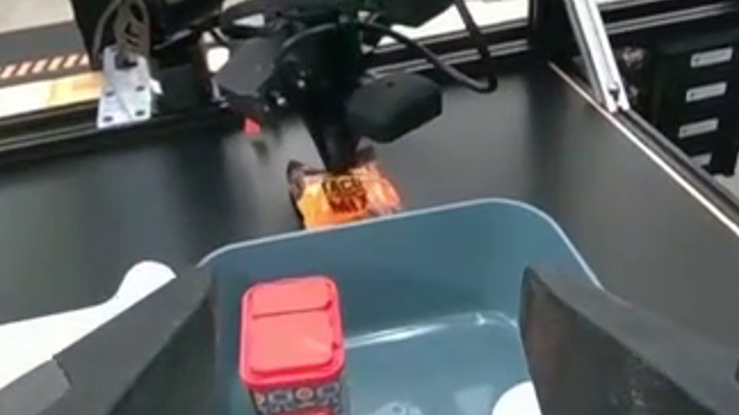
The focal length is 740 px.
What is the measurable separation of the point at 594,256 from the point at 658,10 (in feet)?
1.317

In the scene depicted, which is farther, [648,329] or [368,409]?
[368,409]

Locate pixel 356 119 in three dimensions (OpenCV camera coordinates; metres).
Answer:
(-0.010, -0.060, 0.498)

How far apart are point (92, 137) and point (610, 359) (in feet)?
2.127

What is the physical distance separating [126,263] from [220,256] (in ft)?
0.521

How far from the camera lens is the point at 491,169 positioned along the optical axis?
0.603 m

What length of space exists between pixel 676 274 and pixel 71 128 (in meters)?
0.524

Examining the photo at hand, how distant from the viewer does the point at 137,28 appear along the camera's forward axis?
616 millimetres

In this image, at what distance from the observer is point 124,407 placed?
0.218ft

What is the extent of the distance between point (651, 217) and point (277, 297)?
0.303 meters

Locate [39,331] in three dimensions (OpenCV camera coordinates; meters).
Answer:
(-0.185, 0.070, 0.403)

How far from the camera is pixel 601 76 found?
67.1cm

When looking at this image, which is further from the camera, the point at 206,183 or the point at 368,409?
the point at 206,183

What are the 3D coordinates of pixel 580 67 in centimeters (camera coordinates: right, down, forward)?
(19.8, -13.4, 71.5)

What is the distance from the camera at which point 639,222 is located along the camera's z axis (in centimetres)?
54.1

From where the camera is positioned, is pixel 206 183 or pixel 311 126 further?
pixel 206 183

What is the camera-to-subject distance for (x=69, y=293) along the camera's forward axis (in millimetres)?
513

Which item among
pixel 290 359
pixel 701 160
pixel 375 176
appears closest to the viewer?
pixel 290 359

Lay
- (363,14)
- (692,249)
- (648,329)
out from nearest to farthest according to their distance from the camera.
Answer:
(648,329)
(363,14)
(692,249)

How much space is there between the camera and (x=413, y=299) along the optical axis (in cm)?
45.4

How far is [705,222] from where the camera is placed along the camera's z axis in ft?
1.761

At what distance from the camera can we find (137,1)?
59.6 cm

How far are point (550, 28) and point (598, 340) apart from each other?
68.1cm
